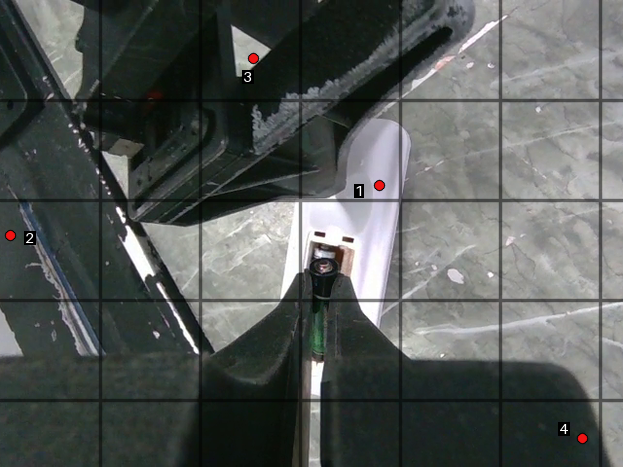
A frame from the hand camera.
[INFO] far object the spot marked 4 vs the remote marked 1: The remote marked 1
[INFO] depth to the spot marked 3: 227 mm
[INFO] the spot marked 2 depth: 288 mm
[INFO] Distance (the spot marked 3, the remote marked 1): 103 mm
